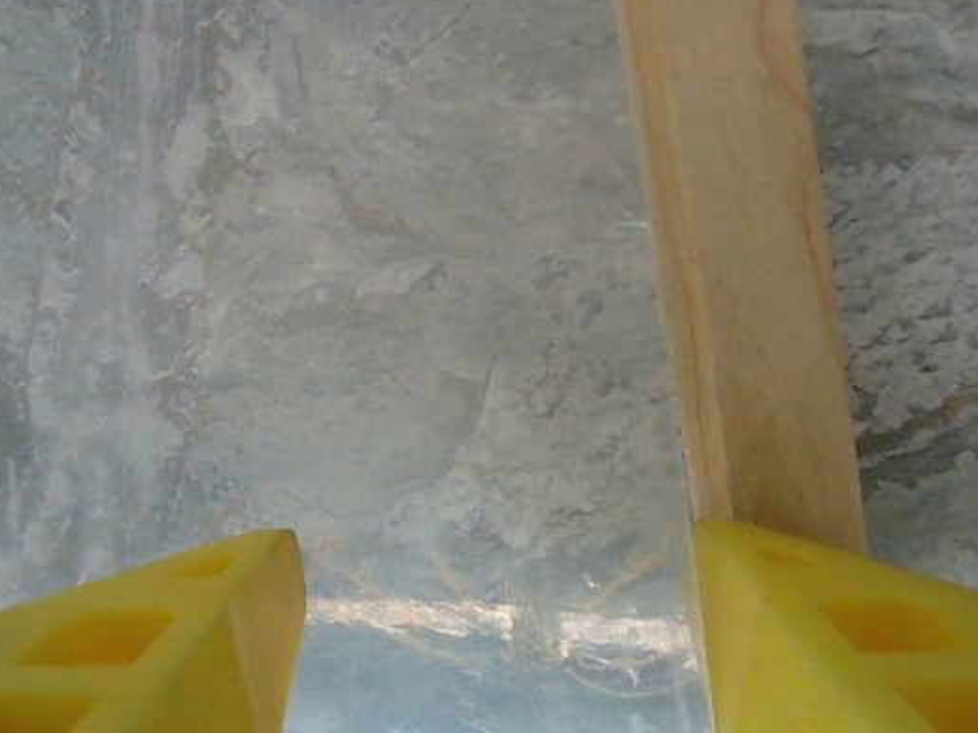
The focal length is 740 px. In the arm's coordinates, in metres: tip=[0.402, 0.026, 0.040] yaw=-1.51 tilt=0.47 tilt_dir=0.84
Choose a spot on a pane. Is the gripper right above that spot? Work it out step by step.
Pane: at (354, 204)
Going straight down, the gripper lands at: (546, 488)
Offset right in the picture ~ -0.031 m
Offset up in the picture ~ 0.045 m
Picture right, in the arm's axes = (cos(yaw), sin(yaw)) = (cos(-1.51), sin(-1.51)) = (0.061, -0.998)
Picture up, in the arm's axes = (-sin(yaw), cos(yaw)) = (0.998, 0.061)
Move = offset right * picture right + offset up * picture up = -0.031 * (0.061, -0.998) + 0.045 * (0.998, 0.061) = (0.043, 0.034) m
Target = tip + move = (0.402, 0.026) + (0.043, 0.034) = (0.445, 0.060) m
Length of the move = sqrt(0.043**2 + 0.034**2) = 0.055 m
Lined up (within 0.02 m)? 0.055 >= 0.02, so no
